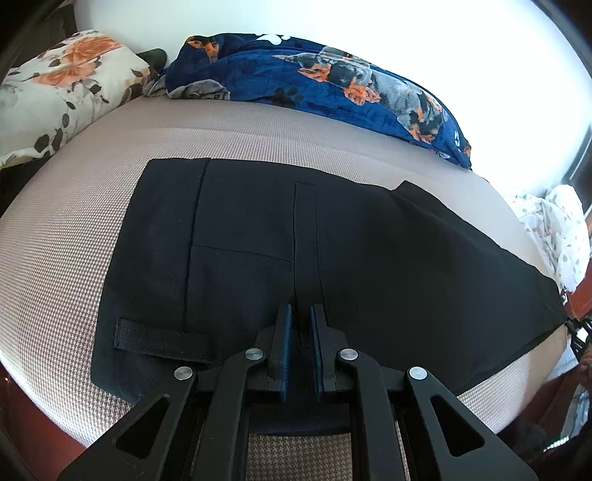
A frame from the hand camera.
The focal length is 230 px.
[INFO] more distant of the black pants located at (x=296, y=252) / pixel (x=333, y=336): the black pants located at (x=296, y=252)
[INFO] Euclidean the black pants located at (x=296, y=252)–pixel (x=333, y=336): 6.3 centimetres
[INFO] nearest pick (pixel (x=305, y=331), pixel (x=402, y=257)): pixel (x=305, y=331)
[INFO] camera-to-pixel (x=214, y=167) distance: 14.1 centimetres
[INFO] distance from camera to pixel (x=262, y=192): 14.7 centimetres
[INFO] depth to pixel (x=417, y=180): 32.4 centimetres
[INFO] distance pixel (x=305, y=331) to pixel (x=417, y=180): 32.5 centimetres
